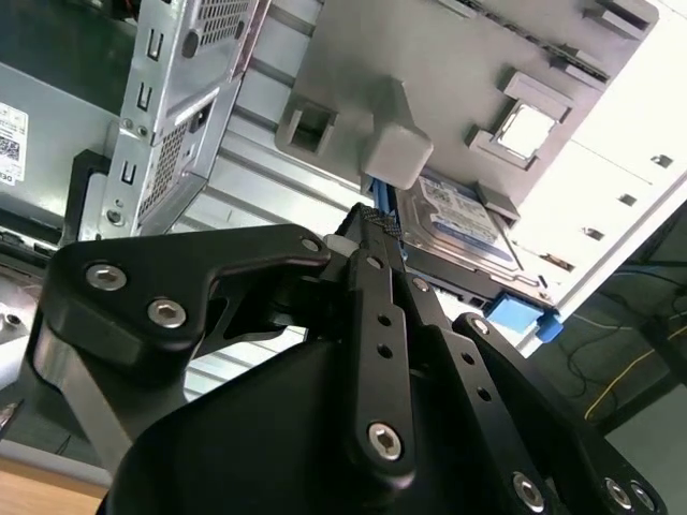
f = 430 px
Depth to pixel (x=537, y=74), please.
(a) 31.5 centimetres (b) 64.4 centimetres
(a) 31.5 centimetres
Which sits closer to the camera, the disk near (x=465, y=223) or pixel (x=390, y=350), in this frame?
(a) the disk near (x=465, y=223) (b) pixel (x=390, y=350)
(b) pixel (x=390, y=350)
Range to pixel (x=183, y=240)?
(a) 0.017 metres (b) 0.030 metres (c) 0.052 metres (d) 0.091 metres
(d) 0.091 metres
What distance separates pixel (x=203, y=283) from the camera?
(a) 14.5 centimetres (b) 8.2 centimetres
(b) 8.2 centimetres
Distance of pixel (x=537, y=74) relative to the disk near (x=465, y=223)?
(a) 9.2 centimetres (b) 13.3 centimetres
(b) 13.3 centimetres
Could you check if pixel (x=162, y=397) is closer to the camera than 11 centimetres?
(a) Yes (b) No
(a) Yes
